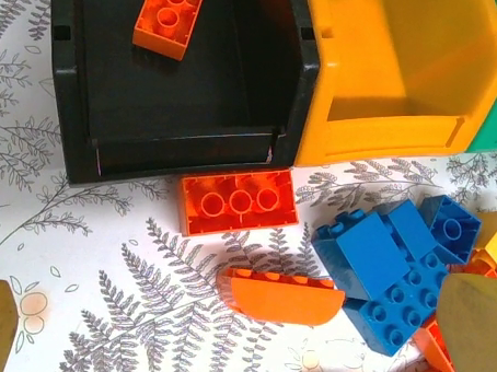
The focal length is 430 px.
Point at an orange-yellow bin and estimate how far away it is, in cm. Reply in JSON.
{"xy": [413, 42], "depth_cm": 29.6}
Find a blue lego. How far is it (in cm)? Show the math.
Pixel: (453, 228)
Endpoints: (441, 196), (468, 260)
Size in pixels = sqrt((468 - 441)^2 + (260 - 196)^2) = 69 px
Physical size: about 4.1 cm
Distance = focal length * physical size / size in pixels = 430 * 4.1 / 69 = 25.6 cm
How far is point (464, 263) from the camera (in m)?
0.259
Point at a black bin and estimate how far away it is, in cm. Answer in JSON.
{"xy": [142, 113], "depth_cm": 25.3}
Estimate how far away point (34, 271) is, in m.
0.220
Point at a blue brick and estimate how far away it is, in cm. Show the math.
Pixel: (357, 250)
Endpoints: (329, 274), (391, 236)
Size in pixels = sqrt((391 - 329)^2 + (274 - 236)^2) = 73 px
Physical size: about 4.2 cm
Distance = focal length * physical size / size in pixels = 430 * 4.2 / 73 = 24.7 cm
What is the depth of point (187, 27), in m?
0.255
